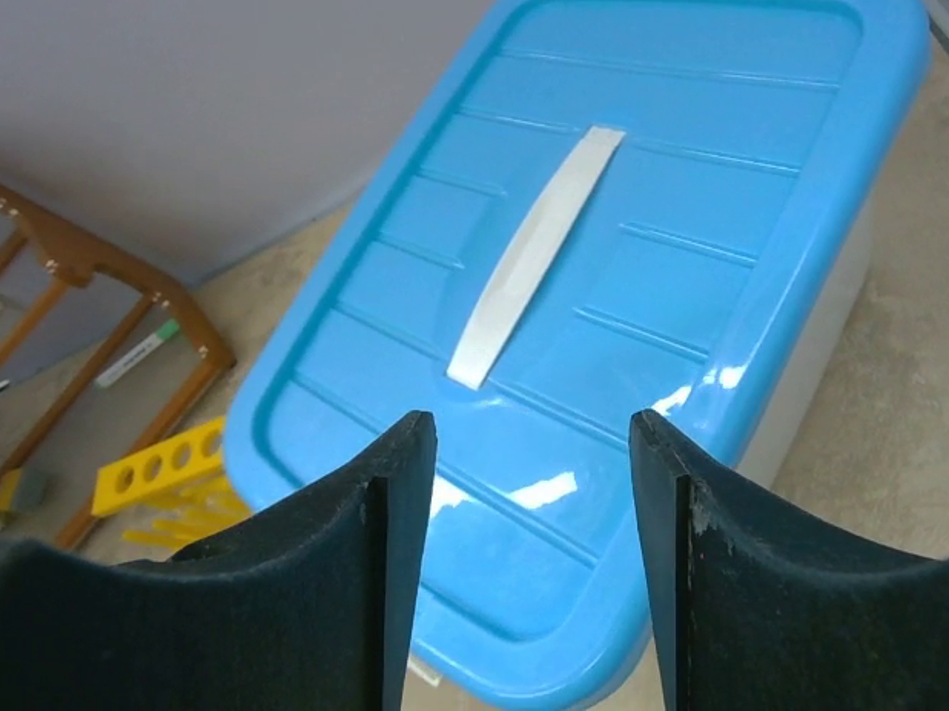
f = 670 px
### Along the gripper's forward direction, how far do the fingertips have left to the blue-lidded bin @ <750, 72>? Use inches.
It's 7.4 in.

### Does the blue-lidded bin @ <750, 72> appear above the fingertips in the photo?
Yes.

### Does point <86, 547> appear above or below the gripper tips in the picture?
In the picture, point <86, 547> is below the gripper tips.

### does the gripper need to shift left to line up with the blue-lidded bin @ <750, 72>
no

